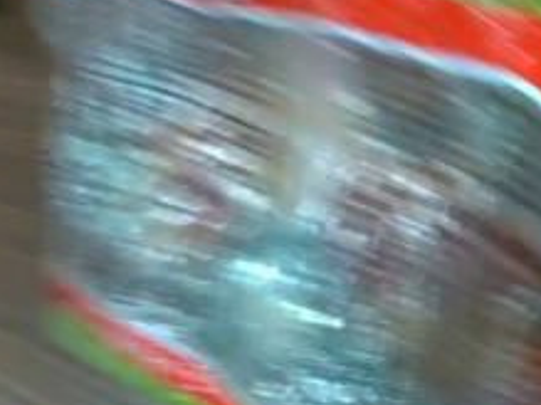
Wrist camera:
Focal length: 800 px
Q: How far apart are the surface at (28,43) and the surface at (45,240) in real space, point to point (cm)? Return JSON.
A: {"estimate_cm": 5.1}
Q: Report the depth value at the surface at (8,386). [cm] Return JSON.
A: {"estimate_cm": 25.2}
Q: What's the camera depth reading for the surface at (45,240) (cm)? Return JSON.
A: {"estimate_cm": 22.1}
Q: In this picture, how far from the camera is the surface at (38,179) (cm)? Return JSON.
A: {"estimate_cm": 21.7}
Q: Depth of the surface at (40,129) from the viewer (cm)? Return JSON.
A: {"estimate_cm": 21.1}
